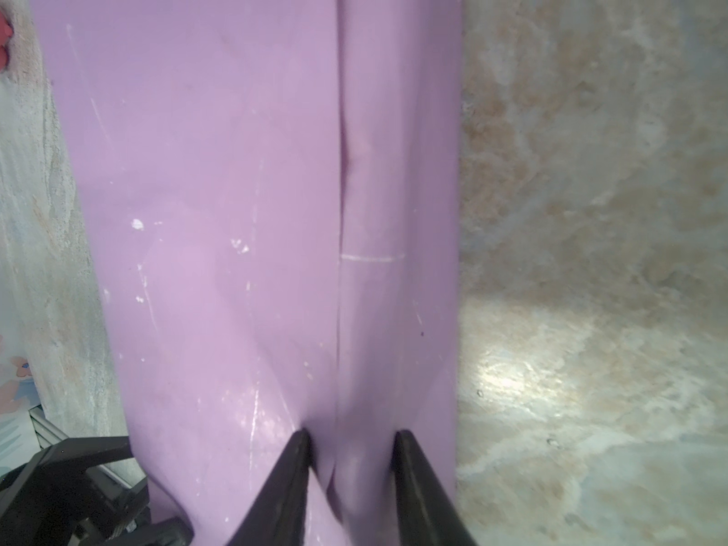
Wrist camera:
How far apart, point to point, are the surface at (13,434) and the surface at (63,37)?
Options: 73 cm | 235 cm | 159 cm | 108 cm
73 cm
Using depth, how far is the surface at (17,226) from the surface at (309,327)?
Options: 86 cm | 49 cm
49 cm
Depth reading at the surface at (228,171)?
Options: 16 cm | 8 cm
8 cm
Checking: how far is the surface at (17,226) from my camera right now?
Options: 69 cm | 35 cm | 135 cm | 18 cm
35 cm
What's the z-distance of the surface at (63,37) from the camera?
Options: 19 cm | 10 cm
10 cm
What's the camera depth reading for the surface at (309,327)?
Options: 4 cm | 2 cm | 8 cm | 17 cm
8 cm
